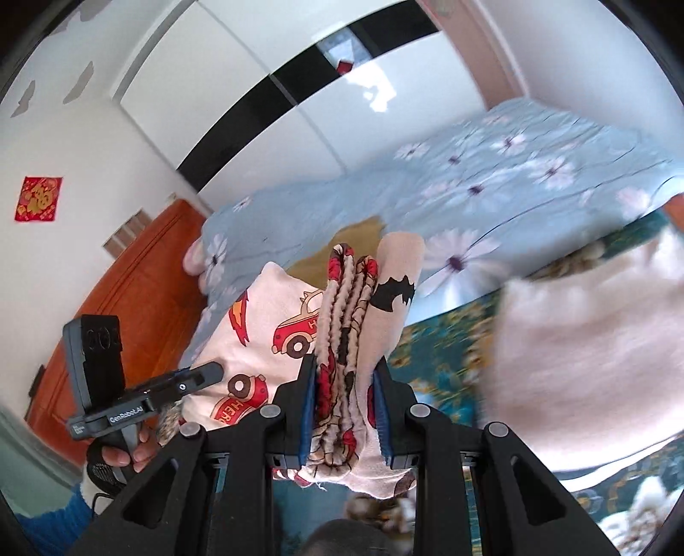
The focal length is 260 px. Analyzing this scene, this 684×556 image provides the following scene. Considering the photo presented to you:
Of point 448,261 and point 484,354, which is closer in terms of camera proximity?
point 484,354

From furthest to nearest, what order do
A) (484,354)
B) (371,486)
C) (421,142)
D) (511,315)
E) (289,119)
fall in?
(289,119) → (421,142) → (484,354) → (511,315) → (371,486)

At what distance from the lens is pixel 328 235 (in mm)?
975

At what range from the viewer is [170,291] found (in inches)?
49.66

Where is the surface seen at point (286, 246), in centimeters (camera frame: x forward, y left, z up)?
(109.0, 23.0, 19.7)

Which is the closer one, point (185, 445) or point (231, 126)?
point (185, 445)

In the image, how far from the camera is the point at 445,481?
5.1 centimetres

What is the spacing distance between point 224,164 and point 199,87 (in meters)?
0.636

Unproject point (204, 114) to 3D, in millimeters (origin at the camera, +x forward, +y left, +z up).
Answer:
(1322, 931, 1220)

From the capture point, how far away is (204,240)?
3.920 ft

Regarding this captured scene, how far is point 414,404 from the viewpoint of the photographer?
8.8cm

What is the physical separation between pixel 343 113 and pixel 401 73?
437mm

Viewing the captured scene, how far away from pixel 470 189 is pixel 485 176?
0.230ft

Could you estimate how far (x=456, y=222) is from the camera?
0.546 metres

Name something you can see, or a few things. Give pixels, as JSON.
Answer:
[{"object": "blurred white cloth", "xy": [590, 342]}]

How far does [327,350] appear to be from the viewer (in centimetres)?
11.7

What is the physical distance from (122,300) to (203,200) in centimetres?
117.3

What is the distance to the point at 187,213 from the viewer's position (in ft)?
5.094
